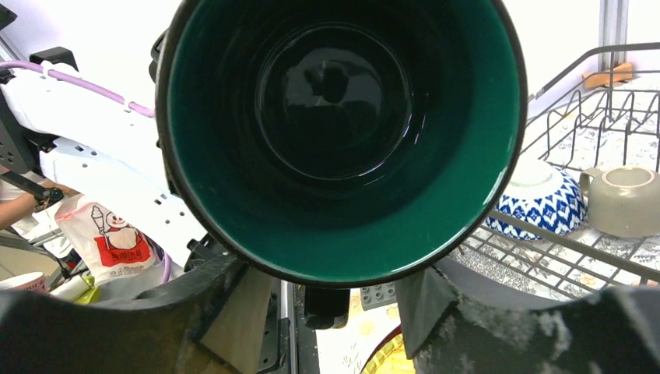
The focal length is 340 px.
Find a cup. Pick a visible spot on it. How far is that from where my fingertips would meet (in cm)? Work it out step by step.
Where the fingertips would meet: at (331, 232), depth: about 14.9 cm
Cup: at (623, 199), depth: about 32.4 cm
Ahead = object depth - fingertip depth = 32.4 - 14.9 = 17.5 cm
Right of the fingertips: about 28.3 cm
Down from the fingertips: about -1.0 cm
Straight-line distance = sqrt(ahead^2 + right^2 + down^2) = sqrt(17.5^2 + 28.3^2 + (-1.0)^2) = 33.3 cm
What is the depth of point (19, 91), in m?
0.308
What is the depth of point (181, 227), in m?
0.387
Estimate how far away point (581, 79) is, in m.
0.695
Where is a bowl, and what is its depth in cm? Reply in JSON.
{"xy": [537, 202], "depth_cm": 36.6}
